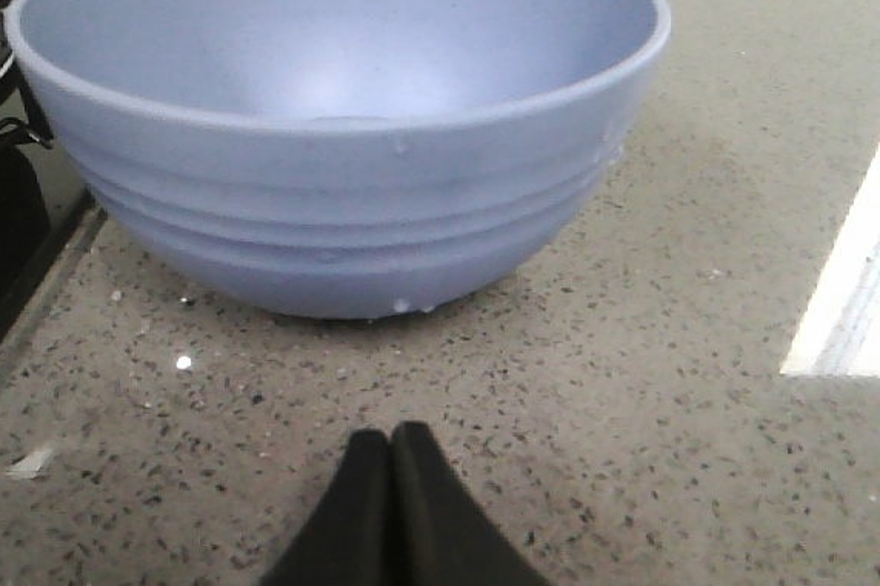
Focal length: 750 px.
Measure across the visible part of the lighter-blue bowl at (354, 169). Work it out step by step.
Real size ≈ 11.5 cm
Opposite edges: (51, 121), (631, 121)
Size in pixels = 631 - 51 = 580 px
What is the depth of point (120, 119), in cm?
12.9
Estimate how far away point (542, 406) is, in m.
0.17
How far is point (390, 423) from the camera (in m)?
0.17
